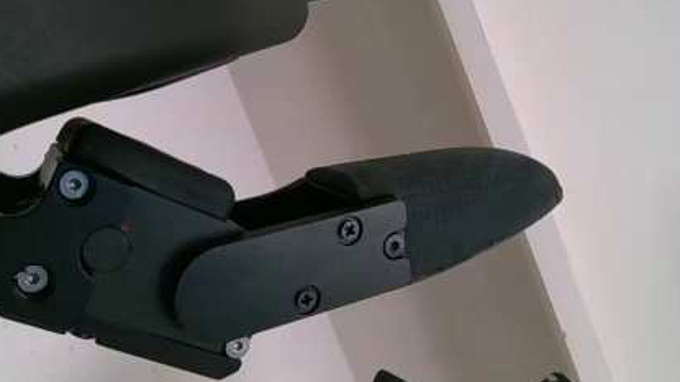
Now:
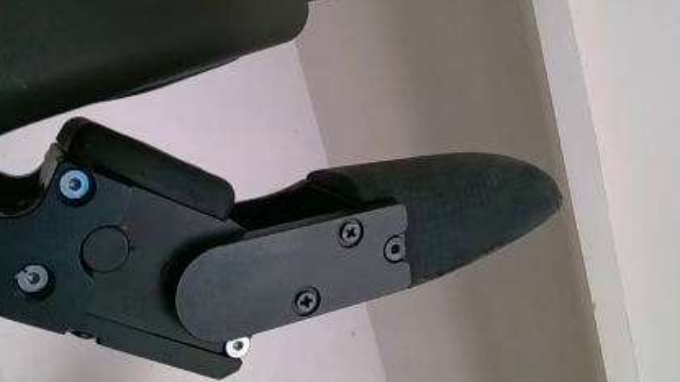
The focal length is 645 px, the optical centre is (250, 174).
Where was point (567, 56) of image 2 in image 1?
[497, 99]
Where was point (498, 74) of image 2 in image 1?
[439, 122]
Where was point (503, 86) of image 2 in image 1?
[445, 132]
